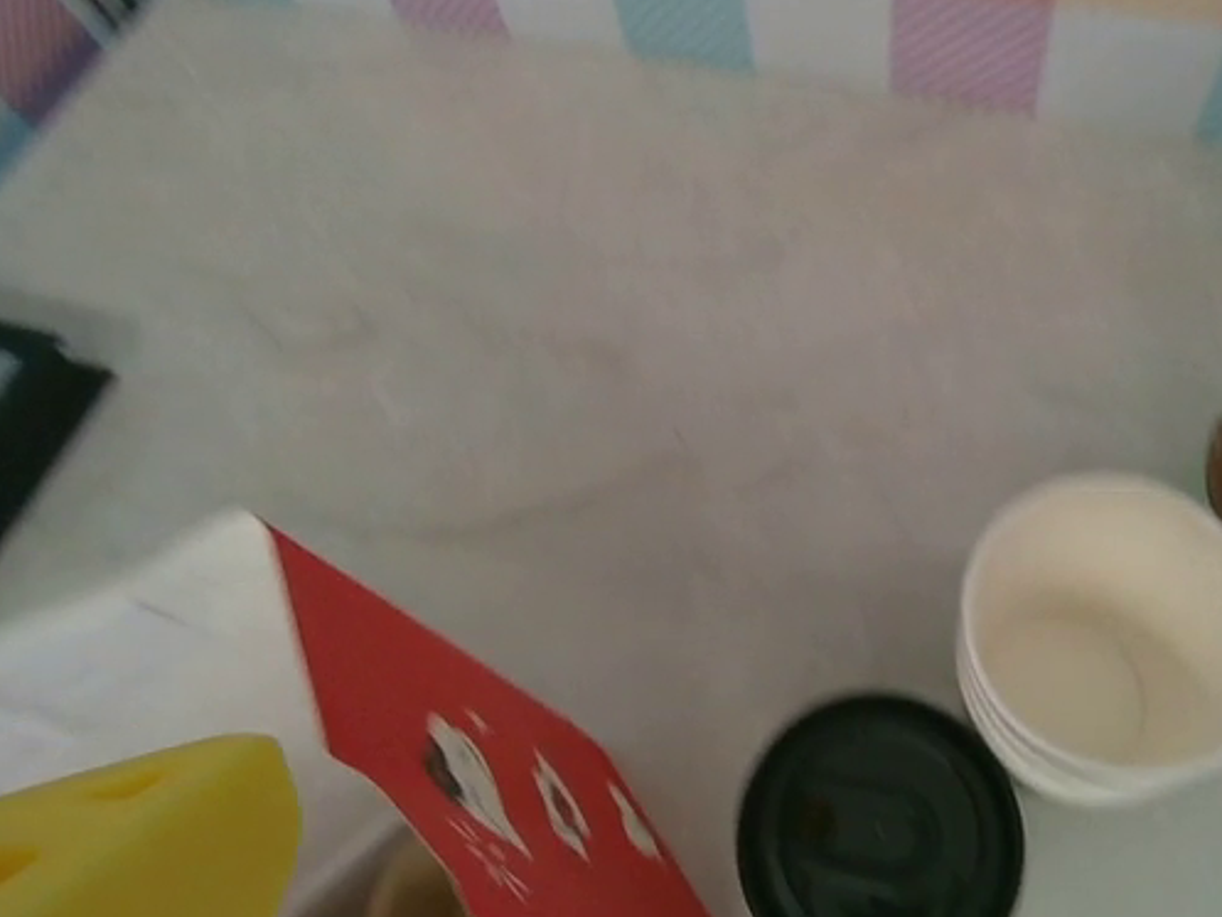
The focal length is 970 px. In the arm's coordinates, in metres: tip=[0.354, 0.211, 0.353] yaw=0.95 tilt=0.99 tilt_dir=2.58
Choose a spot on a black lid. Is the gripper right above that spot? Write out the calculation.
Black lid: pixel (881, 844)
Where the gripper would land: (840, 914)
Error right in the picture ≈ 0.012 m
Error up in the picture ≈ 0.019 m
Picture right, in the arm's axes = (cos(yaw), sin(yaw)) = (cos(0.95), sin(0.95)) = (0.582, 0.813)
Picture up, in the arm's axes = (-sin(yaw), cos(yaw)) = (-0.813, 0.582)
Move = error right × picture right + error up × picture up = 0.012 × (0.582, 0.813) + 0.019 × (-0.813, 0.582) = (-0.008, 0.021) m
Goal = tip + move = (0.354, 0.211) + (-0.008, 0.021) = (0.346, 0.232) m
Distance to move = √((-0.008)² + 0.021²) = 0.022 m
Lined up (within 0.02 m)? 0.022 ≥ 0.02, so no
